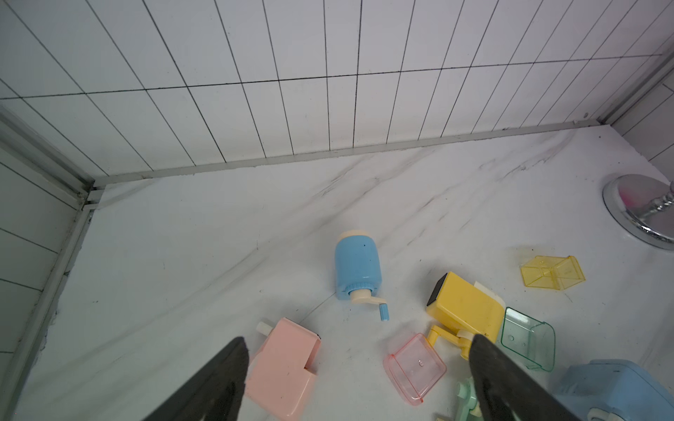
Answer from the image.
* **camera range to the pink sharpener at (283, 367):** 24.5 cm
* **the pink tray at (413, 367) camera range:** 27.3 cm
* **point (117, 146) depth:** 40.1 cm
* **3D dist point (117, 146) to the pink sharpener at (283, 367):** 44.1 cm
